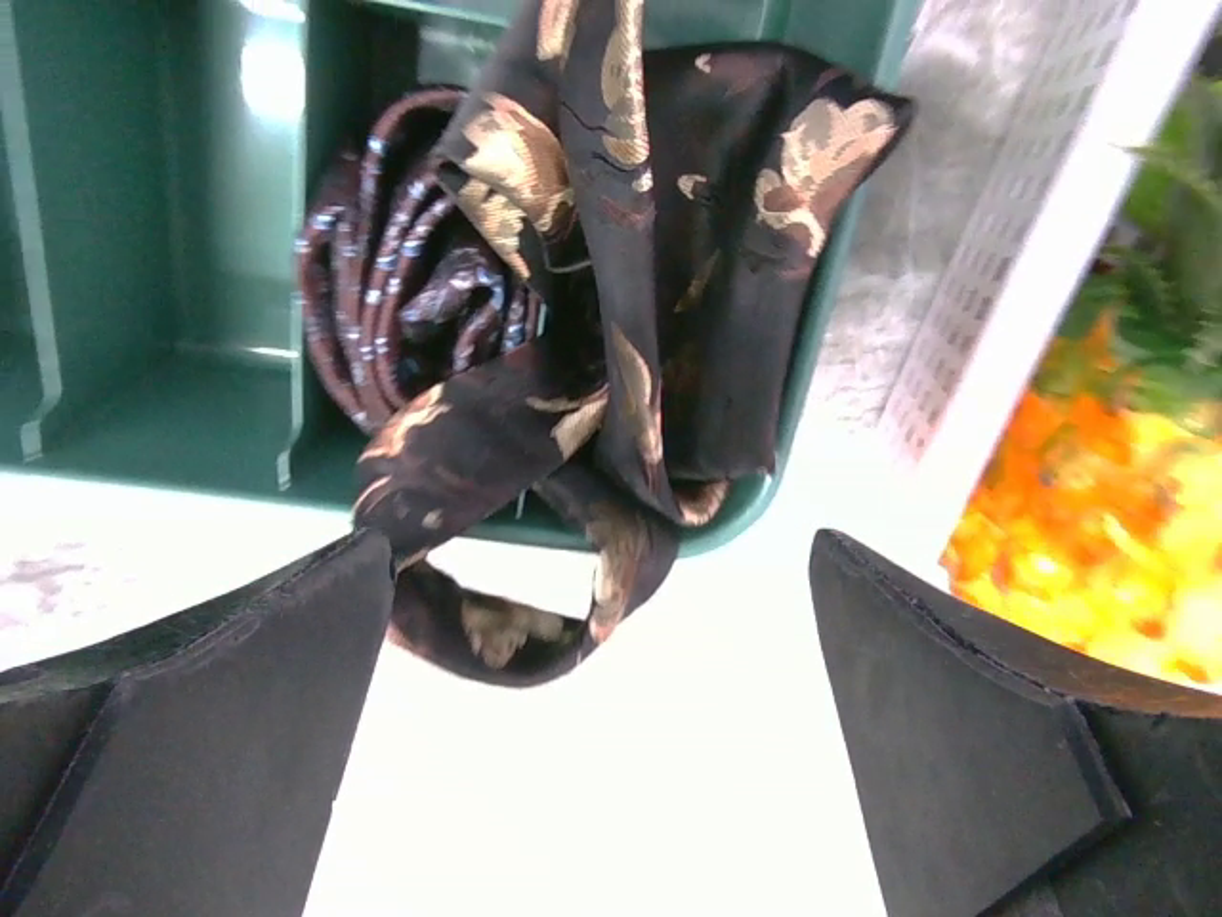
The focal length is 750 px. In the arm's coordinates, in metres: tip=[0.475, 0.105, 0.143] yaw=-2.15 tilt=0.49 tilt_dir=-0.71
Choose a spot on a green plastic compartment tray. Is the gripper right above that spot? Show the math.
Green plastic compartment tray: pixel (176, 128)
Spot straight below the gripper: (594, 461)
Error right in the picture ≈ -0.121 m
Error up in the picture ≈ 0.080 m
Picture right, in the arm's axes = (cos(yaw), sin(yaw)) = (cos(-2.15), sin(-2.15)) = (-0.547, -0.837)
Picture up, in the arm's axes = (-sin(yaw), cos(yaw)) = (0.837, -0.547)
Move = error right * picture right + error up * picture up = -0.121 * (-0.547, -0.837) + 0.080 * (0.837, -0.547) = (0.133, 0.058) m
New position = tip + move = (0.475, 0.105) + (0.133, 0.058) = (0.608, 0.163) m
Distance to move = sqrt(0.133^2 + 0.058^2) = 0.145 m
Lined up (within 0.02 m)? 0.145 >= 0.02, so no
